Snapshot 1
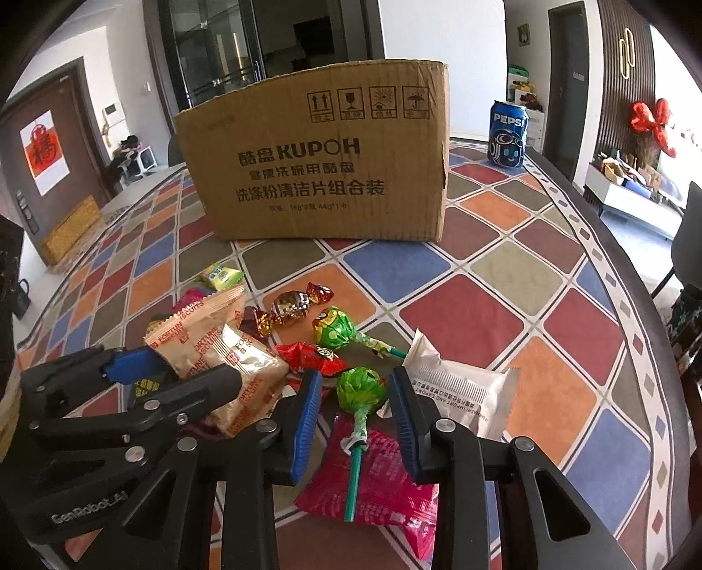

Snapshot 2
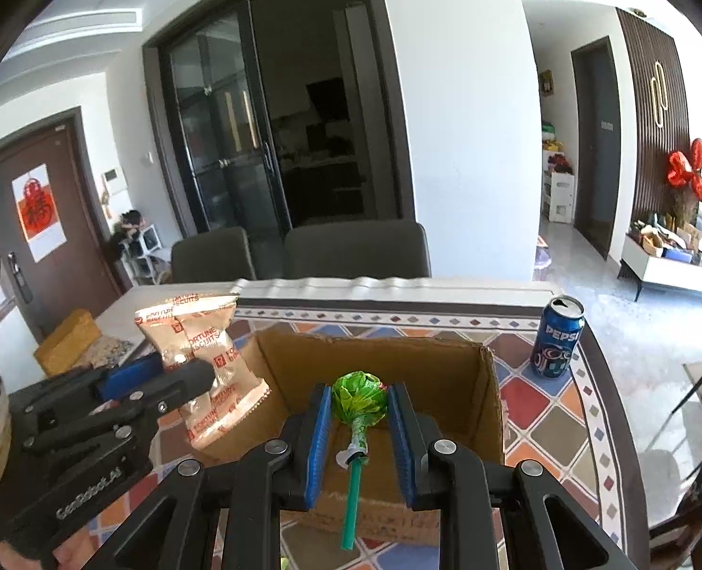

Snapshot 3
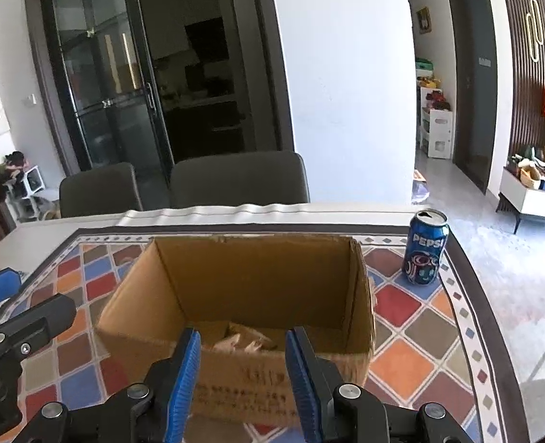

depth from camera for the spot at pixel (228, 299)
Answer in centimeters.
~35.8 cm

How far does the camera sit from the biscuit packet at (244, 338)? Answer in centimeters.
~33.7 cm

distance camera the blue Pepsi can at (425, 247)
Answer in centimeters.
~38.7 cm

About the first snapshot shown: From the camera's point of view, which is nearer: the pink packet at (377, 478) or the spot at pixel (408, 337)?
the pink packet at (377, 478)

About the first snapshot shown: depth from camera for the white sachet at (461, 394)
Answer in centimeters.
~11.2 cm

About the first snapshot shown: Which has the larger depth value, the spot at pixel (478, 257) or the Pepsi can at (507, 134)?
the Pepsi can at (507, 134)

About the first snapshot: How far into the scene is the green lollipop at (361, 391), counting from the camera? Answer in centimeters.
~12.3 cm

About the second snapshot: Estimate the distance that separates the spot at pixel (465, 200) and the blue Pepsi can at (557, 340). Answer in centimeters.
~104.0 cm

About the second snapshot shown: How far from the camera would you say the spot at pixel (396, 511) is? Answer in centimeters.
~12.4 cm

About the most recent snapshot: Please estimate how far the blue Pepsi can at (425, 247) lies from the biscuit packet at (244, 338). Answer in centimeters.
~28.3 cm

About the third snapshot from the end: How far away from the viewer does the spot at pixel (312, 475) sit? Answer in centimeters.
~11.5 cm

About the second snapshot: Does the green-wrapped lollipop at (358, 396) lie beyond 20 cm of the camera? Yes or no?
no

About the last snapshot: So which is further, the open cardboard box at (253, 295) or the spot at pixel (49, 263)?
the spot at pixel (49, 263)

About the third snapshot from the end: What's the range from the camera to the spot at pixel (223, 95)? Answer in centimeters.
~14.1 cm

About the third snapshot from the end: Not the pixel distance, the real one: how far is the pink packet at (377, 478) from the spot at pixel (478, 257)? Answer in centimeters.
~18.6 cm

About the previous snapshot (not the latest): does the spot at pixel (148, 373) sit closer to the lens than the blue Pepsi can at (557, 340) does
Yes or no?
yes

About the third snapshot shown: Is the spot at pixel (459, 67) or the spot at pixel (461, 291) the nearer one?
the spot at pixel (461, 291)

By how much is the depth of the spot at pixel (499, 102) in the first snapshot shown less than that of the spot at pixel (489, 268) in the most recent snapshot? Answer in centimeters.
116.0 cm

